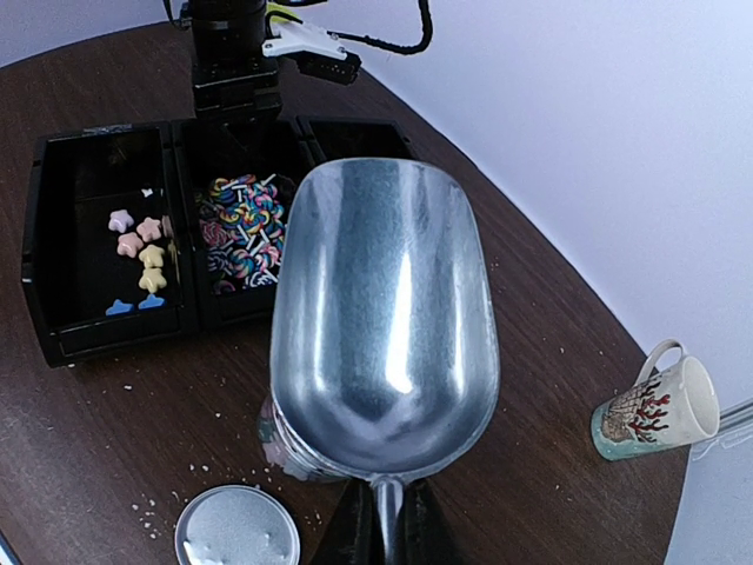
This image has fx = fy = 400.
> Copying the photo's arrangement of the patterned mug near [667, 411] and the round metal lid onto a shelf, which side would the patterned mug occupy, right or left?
right
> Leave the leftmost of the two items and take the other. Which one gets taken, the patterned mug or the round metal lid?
the patterned mug
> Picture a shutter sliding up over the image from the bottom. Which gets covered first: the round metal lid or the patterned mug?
the round metal lid
